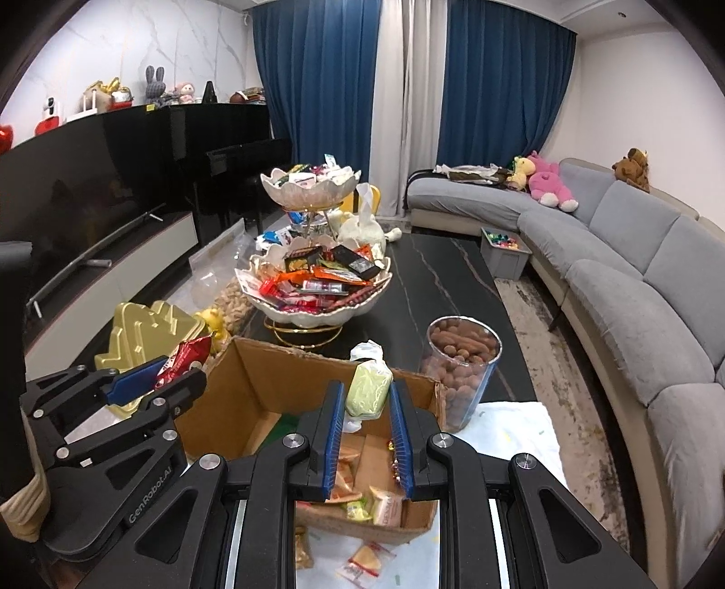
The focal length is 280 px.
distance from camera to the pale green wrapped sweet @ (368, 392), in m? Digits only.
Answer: 0.12
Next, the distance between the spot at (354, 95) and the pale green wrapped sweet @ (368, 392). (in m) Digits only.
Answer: 2.54
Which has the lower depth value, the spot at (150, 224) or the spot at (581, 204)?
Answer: spot at (150, 224)
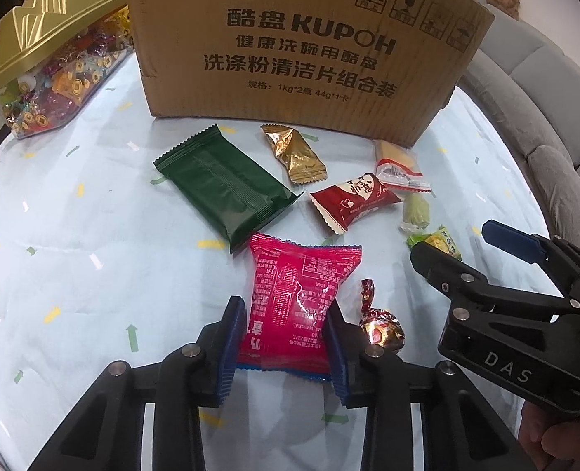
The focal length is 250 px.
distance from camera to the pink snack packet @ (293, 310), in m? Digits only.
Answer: 0.10
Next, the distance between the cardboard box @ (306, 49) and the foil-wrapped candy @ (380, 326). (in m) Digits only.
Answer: 0.17
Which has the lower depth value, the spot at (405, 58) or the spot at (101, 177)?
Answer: spot at (405, 58)
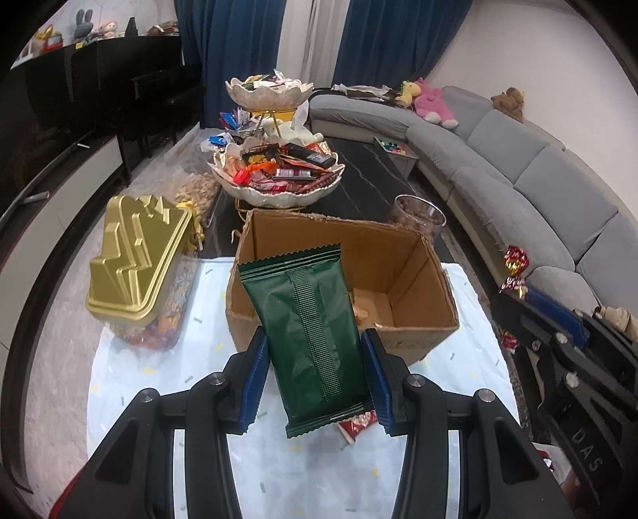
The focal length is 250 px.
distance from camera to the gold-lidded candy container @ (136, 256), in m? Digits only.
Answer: 0.24
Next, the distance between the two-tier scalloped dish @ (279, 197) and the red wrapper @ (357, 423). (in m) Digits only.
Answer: 0.37
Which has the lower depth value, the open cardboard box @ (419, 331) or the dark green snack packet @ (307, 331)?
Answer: dark green snack packet
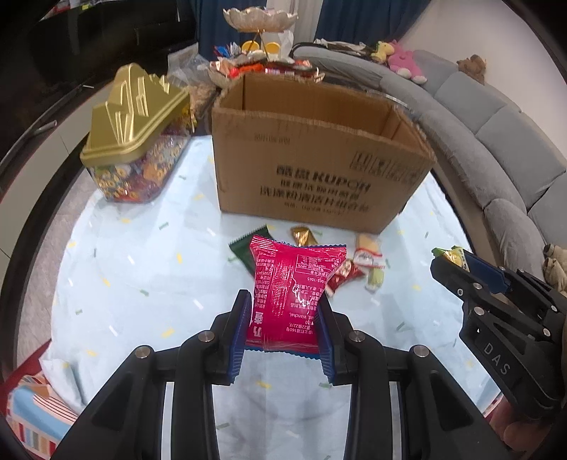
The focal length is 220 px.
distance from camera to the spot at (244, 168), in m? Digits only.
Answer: 0.22
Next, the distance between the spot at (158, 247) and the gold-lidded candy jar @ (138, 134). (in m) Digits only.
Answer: 0.15
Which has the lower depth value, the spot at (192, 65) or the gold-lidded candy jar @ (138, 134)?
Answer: gold-lidded candy jar @ (138, 134)
